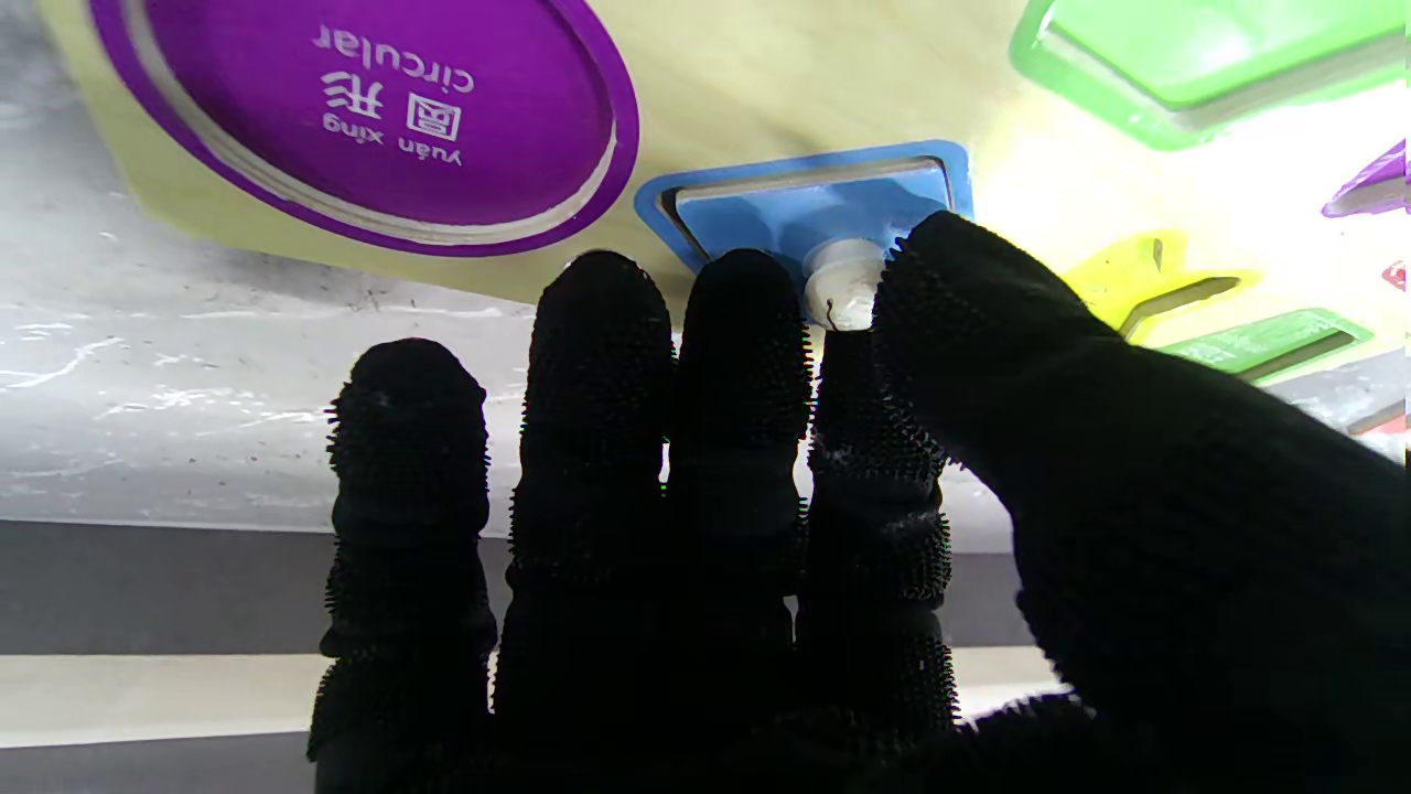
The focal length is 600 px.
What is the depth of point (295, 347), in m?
0.12
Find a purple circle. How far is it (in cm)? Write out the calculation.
Location: (443, 114)
Edges: (164, 128), (638, 128)
Apparent size = 638 − 164 = 474 px
Physical size ≈ 5.0 cm
Distance = focal length × physical size / apparent size = 600 × 5.0 / 474 = 6.3 cm
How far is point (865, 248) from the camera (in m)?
0.09
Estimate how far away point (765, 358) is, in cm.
9.3
